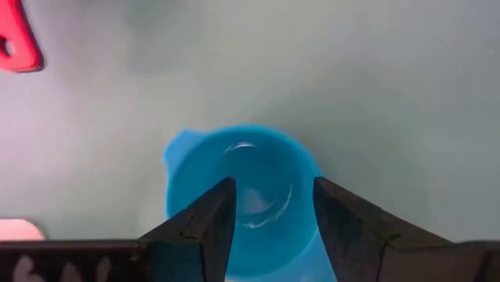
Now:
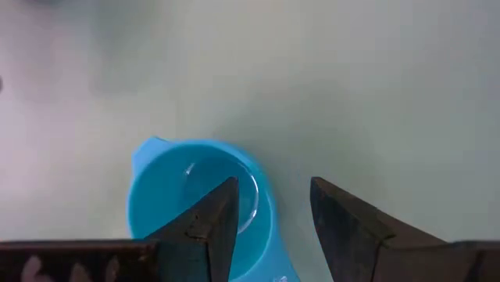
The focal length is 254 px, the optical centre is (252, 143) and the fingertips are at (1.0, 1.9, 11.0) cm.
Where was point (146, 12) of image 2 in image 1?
out of view
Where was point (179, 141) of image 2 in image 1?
[213, 130]
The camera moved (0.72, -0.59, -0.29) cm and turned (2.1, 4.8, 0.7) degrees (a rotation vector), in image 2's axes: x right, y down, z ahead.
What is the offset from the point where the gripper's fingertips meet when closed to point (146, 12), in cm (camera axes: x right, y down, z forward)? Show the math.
In image 1: out of view, so can't triangulate
Depth ≈ 15.3 cm
Right of the camera = (x - centre x) · depth / focal length = (146 - 252) · 15.3 / 254 = -6.4 cm
Down from the camera = (y - centre y) · depth / focal length = (12 - 143) · 15.3 / 254 = -7.9 cm
From the fingertips = (right, down, depth) - fingertips = (-6.4, -7.9, 15.3) - (1.0, 1.9, 11.0) = (-7.4, -9.8, 4.3) cm
If I closed now, would that point be between the fingertips? no
